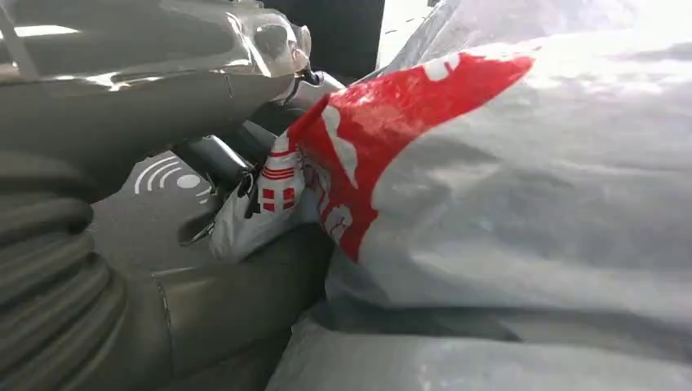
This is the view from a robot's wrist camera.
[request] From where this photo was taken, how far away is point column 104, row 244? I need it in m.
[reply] 0.169
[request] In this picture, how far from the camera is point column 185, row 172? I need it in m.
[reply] 0.225
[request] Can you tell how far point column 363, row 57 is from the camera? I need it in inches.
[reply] 12.6
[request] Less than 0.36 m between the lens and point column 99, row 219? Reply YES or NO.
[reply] YES
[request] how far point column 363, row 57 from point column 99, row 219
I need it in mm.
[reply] 244
